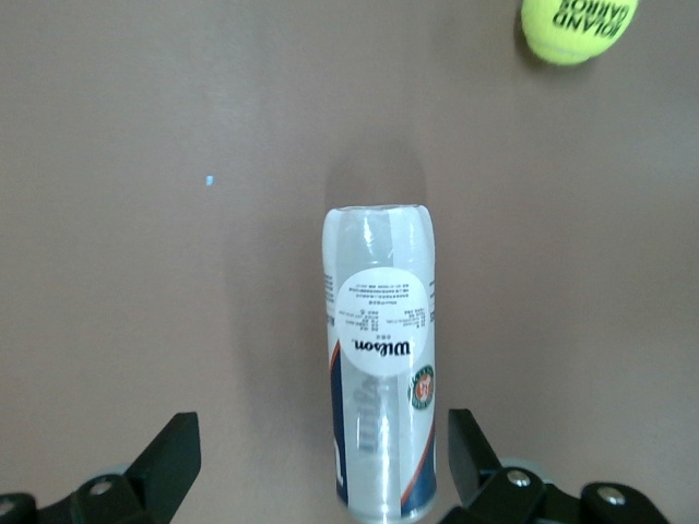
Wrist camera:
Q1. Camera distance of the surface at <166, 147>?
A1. Somewhere near 29 cm.

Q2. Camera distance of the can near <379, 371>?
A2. Somewhere near 27 cm.

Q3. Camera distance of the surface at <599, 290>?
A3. Somewhere near 35 cm.

